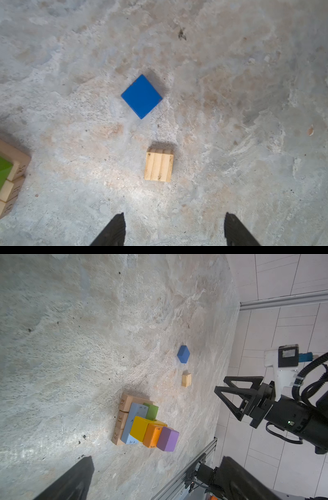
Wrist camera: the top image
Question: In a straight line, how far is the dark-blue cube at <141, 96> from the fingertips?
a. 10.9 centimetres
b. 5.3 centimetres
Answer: a

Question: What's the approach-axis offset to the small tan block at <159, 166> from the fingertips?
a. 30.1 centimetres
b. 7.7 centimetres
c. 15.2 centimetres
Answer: b

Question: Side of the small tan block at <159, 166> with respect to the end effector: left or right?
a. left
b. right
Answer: a

